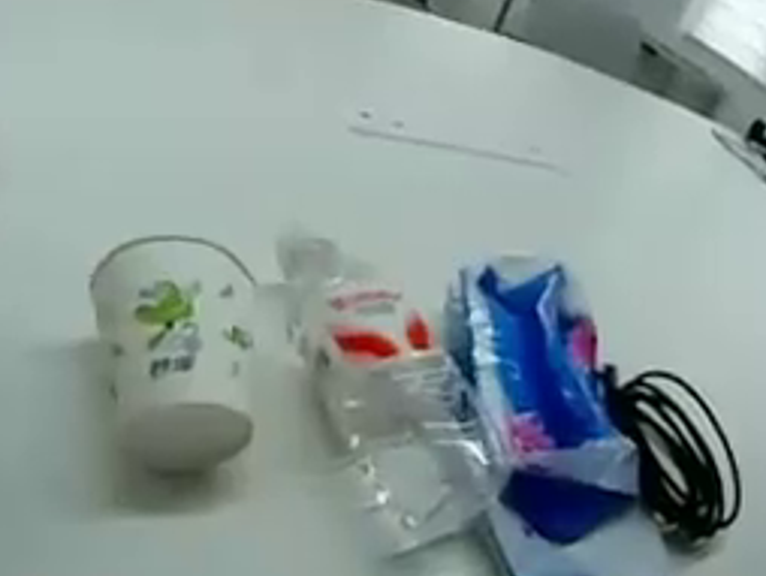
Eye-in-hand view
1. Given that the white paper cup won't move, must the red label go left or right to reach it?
left
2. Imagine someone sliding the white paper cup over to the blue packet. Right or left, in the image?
right
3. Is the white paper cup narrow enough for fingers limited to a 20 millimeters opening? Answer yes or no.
no
